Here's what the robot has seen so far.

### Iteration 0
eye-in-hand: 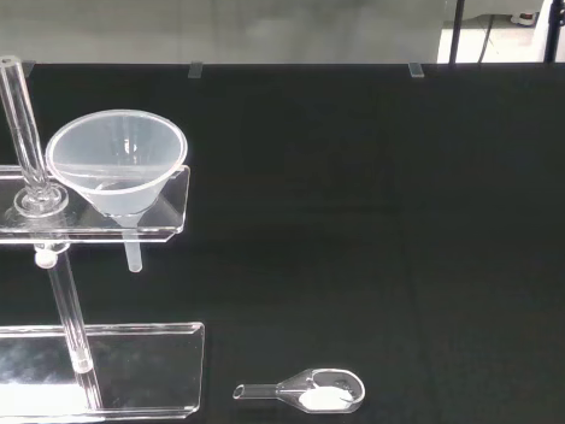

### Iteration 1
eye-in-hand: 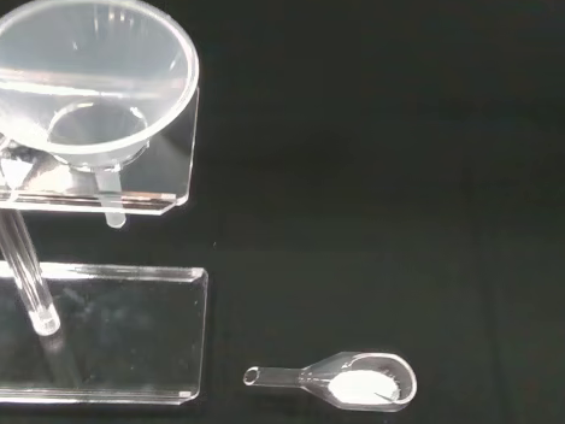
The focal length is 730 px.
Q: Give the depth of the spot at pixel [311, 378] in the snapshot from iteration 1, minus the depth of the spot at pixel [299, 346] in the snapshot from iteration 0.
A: -18.9 cm
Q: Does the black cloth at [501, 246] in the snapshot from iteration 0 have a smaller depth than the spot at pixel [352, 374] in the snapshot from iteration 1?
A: No
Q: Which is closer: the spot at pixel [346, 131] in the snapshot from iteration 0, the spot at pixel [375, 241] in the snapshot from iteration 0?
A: The spot at pixel [375, 241] in the snapshot from iteration 0
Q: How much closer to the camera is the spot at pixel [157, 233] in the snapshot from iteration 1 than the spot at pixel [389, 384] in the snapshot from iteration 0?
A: 8.6 cm
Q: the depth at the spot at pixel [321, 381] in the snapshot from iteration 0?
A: 60.1 cm
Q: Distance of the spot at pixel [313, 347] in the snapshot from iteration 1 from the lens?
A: 47.9 cm
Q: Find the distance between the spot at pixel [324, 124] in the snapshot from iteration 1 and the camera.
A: 60.7 cm
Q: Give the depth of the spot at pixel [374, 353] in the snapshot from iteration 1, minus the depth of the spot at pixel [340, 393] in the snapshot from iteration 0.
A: -14.0 cm
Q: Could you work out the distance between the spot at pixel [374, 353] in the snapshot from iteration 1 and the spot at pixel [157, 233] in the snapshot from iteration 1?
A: 17.9 cm
